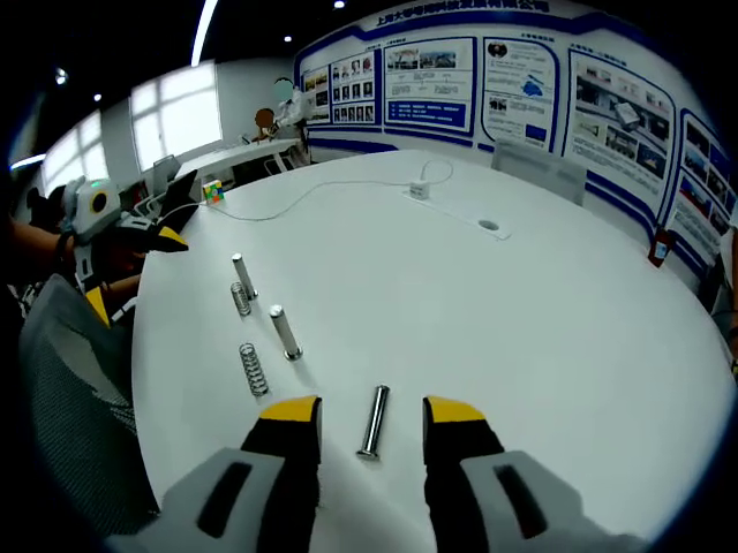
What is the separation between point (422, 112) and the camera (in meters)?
1.909

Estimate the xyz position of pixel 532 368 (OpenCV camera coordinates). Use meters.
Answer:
(0.152, 0.080, 0.188)

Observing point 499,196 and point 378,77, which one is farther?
point 378,77

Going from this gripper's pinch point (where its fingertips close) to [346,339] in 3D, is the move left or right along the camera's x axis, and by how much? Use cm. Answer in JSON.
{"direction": "left", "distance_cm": 2.9}

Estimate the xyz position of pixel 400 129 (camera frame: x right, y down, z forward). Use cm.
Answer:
(29.1, -167.0, 222.4)

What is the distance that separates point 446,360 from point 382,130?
9.456 feet

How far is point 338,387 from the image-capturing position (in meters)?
0.185

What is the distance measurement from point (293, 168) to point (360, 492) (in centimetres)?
258.8

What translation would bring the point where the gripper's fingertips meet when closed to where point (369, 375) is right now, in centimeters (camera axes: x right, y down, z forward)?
(-0.7, 1.4, 6.9)

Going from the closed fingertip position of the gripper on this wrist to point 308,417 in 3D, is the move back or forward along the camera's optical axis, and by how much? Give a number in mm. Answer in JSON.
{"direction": "back", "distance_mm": 41}

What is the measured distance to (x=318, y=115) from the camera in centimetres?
306.1

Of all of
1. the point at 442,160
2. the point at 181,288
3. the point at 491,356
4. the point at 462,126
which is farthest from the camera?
the point at 462,126

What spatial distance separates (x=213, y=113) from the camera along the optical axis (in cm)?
251.7

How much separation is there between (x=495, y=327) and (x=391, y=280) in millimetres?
131

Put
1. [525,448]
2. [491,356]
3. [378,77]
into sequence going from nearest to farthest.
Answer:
[525,448], [491,356], [378,77]

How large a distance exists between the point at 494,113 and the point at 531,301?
2000 mm

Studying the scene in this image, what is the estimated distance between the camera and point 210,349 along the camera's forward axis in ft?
0.680

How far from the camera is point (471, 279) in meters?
0.290

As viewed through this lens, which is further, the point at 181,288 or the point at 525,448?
the point at 181,288

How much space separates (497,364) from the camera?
195 millimetres

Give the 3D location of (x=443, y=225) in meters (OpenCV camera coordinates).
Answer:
(0.121, -0.104, 0.404)

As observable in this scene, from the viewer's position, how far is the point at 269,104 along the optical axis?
9.904ft

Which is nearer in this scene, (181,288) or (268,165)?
(181,288)

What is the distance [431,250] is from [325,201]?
27.5 centimetres

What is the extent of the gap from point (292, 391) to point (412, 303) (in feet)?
0.492

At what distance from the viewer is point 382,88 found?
80.17 inches

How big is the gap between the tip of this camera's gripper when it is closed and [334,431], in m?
0.065
